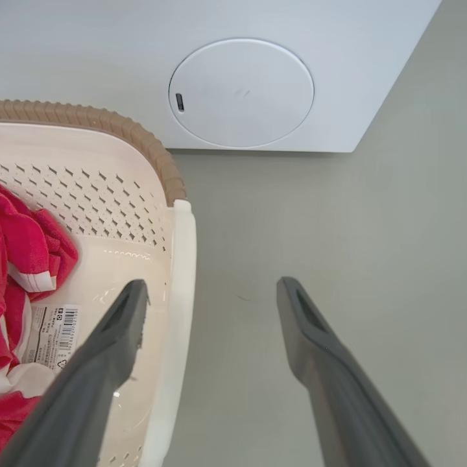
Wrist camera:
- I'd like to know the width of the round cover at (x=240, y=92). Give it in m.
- About 0.124 m, judging by the image.
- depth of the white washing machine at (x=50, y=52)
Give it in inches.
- It's roughly 9.7 in from the lens.
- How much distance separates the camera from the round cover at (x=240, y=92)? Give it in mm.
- 273 mm from the camera.
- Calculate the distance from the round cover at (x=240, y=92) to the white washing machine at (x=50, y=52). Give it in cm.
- Estimated: 15.5 cm.
